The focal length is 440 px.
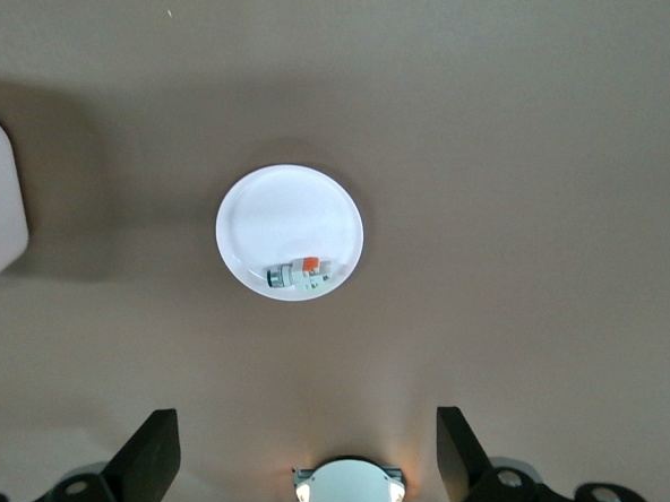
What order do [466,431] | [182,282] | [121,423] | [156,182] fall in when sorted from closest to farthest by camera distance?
[466,431]
[156,182]
[182,282]
[121,423]

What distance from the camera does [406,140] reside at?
51.1cm

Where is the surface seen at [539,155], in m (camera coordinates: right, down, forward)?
(0.241, -0.113, 0.514)

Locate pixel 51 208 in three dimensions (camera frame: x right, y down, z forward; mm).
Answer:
(-362, -54, 555)

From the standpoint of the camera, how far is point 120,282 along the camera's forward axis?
599 mm

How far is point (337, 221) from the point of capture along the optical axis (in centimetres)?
54.9

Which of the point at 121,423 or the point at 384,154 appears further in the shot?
the point at 121,423

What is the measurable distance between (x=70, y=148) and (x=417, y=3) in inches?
16.89

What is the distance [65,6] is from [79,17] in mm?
16

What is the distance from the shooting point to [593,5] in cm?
44.8

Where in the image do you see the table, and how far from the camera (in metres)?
(309,456), 0.735 metres

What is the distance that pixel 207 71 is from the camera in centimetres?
48.4

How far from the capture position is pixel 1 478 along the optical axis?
777 mm

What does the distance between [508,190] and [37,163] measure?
22.63 inches

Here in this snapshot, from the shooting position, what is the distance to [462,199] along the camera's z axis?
1.770 ft

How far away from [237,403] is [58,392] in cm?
28.5

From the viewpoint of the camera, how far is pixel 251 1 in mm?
454

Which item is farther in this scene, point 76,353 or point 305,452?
point 305,452
